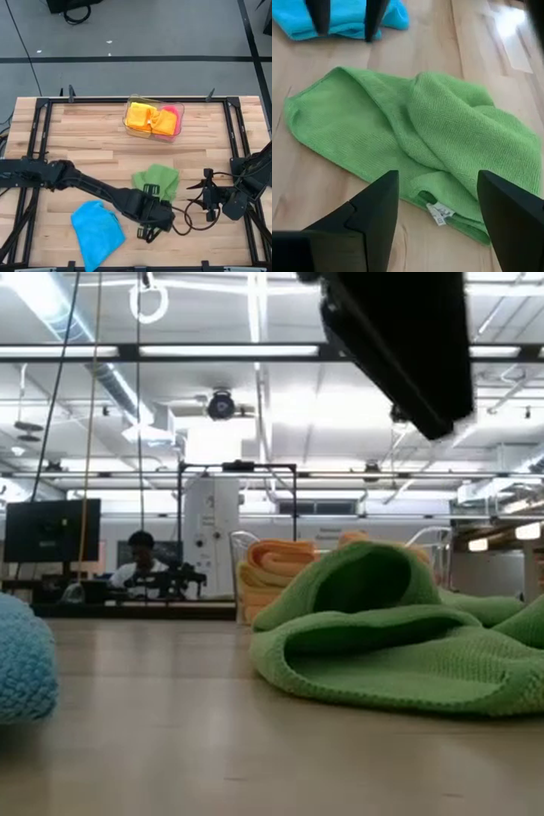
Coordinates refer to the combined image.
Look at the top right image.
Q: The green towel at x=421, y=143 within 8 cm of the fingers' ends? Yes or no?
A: no
